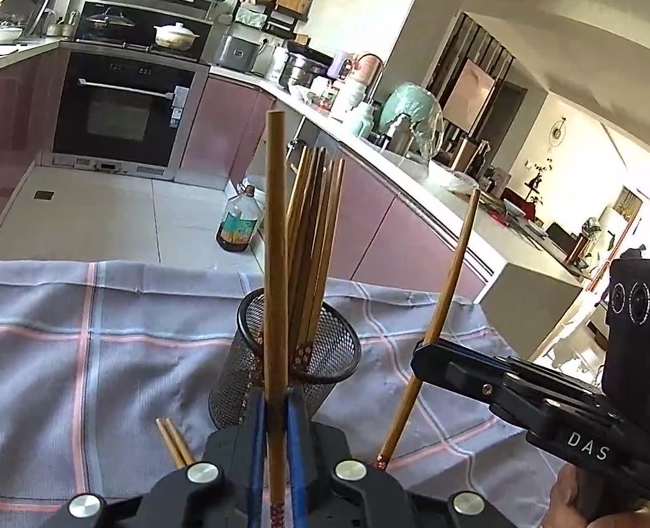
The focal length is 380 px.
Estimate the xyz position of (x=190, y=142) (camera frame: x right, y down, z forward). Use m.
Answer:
(-0.813, -0.774, 2.194)

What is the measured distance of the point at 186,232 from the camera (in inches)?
74.17

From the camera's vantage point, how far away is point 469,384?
162 mm

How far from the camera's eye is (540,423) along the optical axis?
0.422 ft

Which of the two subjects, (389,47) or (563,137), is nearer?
(389,47)

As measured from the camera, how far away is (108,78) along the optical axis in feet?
5.679

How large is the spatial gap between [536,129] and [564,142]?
0.423m

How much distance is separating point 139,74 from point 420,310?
6.772ft

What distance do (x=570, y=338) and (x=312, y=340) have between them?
4.638 metres

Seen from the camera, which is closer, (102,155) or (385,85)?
(385,85)

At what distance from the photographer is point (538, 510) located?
0.316 meters

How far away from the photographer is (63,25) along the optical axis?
162.0cm

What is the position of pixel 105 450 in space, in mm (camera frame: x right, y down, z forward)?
(-143, 122, 200)

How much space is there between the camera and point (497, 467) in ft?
1.148

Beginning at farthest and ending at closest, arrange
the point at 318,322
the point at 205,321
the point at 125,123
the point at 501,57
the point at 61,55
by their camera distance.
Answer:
1. the point at 501,57
2. the point at 125,123
3. the point at 61,55
4. the point at 205,321
5. the point at 318,322

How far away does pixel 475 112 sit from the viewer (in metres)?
3.709

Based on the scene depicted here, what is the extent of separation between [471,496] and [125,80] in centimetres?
234.3

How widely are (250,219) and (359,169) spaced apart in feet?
2.498

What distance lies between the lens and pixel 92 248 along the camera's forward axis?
1.450 metres

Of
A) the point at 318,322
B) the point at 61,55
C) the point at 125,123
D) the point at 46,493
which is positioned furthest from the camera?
the point at 125,123

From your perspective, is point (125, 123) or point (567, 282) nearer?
point (567, 282)

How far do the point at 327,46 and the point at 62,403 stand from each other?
8.171ft

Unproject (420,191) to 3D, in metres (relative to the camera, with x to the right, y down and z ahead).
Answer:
(0.264, -0.200, 1.024)
